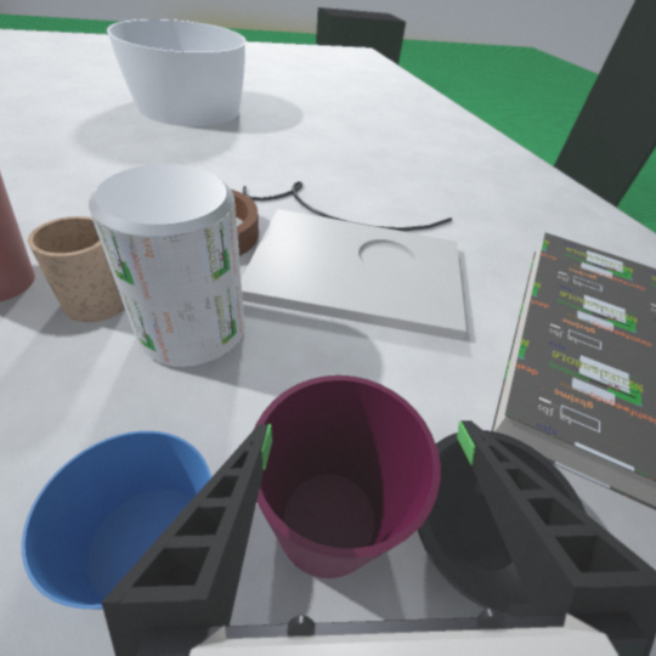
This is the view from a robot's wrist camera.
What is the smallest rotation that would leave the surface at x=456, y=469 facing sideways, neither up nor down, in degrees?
45
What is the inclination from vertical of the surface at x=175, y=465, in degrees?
9
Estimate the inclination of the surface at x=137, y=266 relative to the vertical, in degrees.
0
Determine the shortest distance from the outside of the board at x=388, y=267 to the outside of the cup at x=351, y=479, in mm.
125
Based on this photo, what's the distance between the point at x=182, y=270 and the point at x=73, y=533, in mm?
133
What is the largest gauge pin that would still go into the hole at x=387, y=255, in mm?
55
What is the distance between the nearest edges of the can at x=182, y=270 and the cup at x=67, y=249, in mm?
19
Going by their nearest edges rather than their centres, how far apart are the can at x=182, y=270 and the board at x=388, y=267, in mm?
7
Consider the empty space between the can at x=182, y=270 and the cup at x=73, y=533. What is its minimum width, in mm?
74
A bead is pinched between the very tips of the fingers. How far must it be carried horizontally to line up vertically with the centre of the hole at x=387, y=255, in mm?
238
